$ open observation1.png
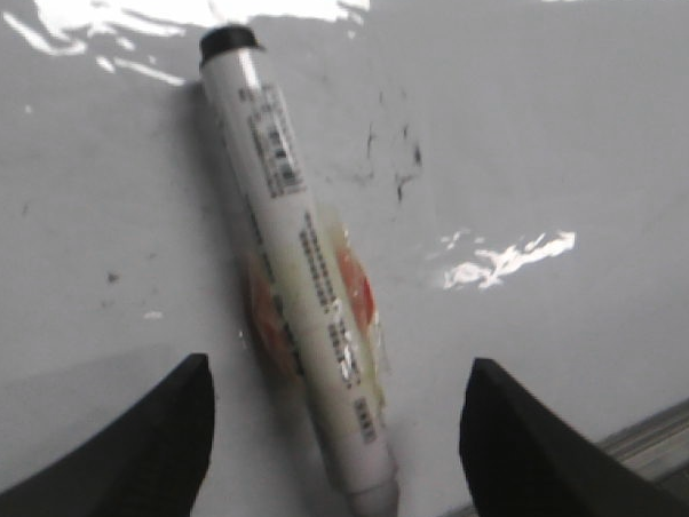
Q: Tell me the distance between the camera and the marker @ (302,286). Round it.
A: 12cm
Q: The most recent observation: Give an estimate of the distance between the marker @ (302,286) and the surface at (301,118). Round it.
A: 5cm
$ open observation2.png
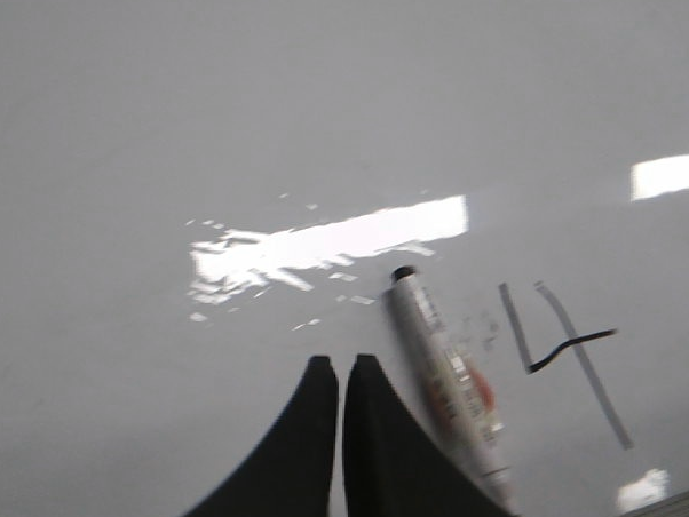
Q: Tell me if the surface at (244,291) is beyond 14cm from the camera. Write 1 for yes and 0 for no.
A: 1
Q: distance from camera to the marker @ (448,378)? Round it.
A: 27cm
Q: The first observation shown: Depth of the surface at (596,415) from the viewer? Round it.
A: 19cm
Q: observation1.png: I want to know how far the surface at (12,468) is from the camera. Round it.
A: 12cm
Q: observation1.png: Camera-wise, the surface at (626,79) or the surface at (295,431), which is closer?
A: the surface at (295,431)
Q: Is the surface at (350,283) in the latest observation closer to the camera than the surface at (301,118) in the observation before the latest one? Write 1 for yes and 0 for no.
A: 0
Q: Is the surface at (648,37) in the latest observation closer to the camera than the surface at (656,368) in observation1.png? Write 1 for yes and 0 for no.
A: 0
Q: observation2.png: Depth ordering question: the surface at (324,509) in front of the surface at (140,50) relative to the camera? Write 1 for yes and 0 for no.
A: 1
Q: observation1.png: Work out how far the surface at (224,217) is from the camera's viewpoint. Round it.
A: 14cm
